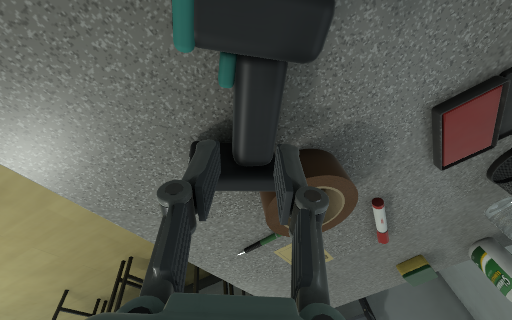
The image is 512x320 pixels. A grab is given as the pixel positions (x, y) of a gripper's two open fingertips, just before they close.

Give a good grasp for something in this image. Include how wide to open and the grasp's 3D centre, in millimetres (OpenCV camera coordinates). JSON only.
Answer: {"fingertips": [[368, 224], [389, 216]], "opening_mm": 38, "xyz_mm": [216, 106, 402]}

